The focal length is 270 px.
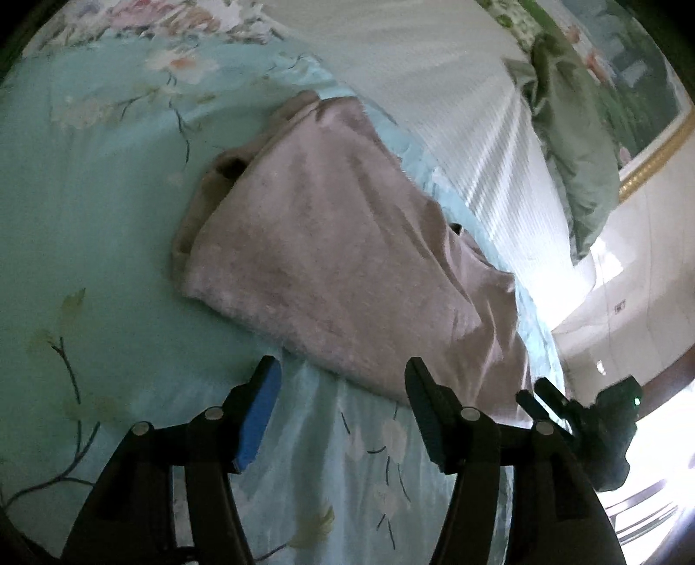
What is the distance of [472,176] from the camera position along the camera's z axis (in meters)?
0.504

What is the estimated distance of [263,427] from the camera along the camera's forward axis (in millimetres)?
81

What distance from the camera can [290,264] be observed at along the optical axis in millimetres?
142

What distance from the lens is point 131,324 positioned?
0.086m

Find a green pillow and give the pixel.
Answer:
(574,165)

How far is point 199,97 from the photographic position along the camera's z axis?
172mm

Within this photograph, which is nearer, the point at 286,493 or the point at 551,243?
the point at 286,493

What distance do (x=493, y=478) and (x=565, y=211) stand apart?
823mm

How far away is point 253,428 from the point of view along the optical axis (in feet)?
0.243

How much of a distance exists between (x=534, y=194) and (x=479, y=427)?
68.5 cm

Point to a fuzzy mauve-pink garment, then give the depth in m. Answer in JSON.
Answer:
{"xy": [330, 244], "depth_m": 0.174}

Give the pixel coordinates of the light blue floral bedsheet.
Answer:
(87, 209)

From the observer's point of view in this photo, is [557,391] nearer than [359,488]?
No

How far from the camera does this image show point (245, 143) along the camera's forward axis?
0.185 m

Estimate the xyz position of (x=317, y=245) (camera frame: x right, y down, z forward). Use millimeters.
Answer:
(-15, -28, 164)

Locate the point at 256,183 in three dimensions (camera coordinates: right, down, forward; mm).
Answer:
(-50, -64, 145)

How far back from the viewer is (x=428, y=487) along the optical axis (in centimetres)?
14.8

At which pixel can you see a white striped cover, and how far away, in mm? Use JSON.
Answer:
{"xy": [456, 96], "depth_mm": 382}

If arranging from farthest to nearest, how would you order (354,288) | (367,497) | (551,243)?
(551,243) > (354,288) > (367,497)

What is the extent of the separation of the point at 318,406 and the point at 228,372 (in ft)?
0.168
